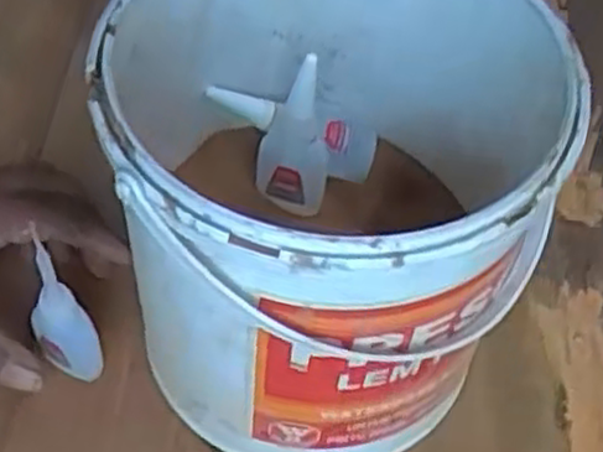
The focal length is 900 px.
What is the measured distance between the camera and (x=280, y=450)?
0.415 metres

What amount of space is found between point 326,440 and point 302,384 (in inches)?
2.15

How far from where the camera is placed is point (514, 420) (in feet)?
1.489

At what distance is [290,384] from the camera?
362 mm

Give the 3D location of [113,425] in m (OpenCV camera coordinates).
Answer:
(-0.093, 0.099, 0.440)

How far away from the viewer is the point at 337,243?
0.282m

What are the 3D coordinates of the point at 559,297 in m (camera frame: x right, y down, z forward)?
(0.144, 0.041, 0.504)

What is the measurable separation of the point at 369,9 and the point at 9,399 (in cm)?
25.6

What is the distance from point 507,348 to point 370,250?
22.4 cm

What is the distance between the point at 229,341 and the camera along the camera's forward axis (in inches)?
13.79

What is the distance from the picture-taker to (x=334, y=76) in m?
0.468

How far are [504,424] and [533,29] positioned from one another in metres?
0.195

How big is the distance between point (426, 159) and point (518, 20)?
0.115 metres

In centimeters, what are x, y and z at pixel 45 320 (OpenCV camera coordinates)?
(-12.1, 4.5, 42.3)

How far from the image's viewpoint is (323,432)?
1.304ft

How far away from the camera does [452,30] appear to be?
41.0 centimetres

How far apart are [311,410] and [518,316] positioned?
16.5 centimetres

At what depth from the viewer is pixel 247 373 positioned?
0.366 meters
